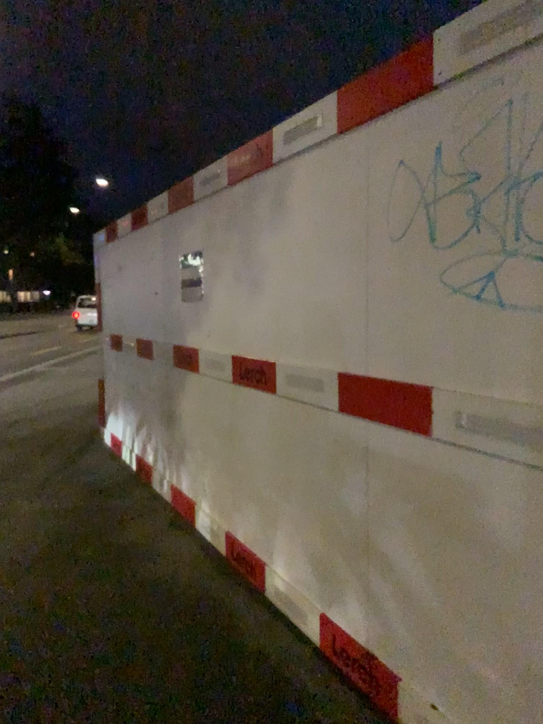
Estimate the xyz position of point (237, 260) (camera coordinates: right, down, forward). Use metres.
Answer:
(-0.17, -0.48, 3.10)

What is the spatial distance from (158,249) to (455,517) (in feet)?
10.5

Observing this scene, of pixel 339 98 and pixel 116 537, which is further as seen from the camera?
pixel 116 537

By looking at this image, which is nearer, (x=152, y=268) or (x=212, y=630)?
(x=212, y=630)

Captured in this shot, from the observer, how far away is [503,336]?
1.55 m

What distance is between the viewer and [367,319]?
2.09 metres

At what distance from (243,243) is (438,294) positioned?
1457 millimetres

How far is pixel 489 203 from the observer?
157 centimetres

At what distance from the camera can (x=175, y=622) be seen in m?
2.63

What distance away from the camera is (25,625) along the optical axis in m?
2.64

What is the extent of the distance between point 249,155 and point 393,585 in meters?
1.99

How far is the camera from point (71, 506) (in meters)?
4.12

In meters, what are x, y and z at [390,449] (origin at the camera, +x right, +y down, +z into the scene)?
(0.40, 0.32, 2.01)

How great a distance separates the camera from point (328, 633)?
92.6 inches

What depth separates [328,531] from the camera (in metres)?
2.39

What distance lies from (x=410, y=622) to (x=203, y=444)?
198 cm

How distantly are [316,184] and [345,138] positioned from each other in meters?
0.24

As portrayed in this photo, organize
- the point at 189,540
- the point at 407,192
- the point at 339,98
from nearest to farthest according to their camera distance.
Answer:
1. the point at 407,192
2. the point at 339,98
3. the point at 189,540

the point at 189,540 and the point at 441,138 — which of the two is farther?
the point at 189,540

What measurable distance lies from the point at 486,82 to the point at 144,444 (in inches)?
155

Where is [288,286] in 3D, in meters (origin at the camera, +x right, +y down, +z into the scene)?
(0.08, -0.29, 2.60)

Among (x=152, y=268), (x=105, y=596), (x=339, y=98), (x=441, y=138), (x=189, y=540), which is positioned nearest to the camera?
(x=441, y=138)

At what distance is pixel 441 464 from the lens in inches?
70.1
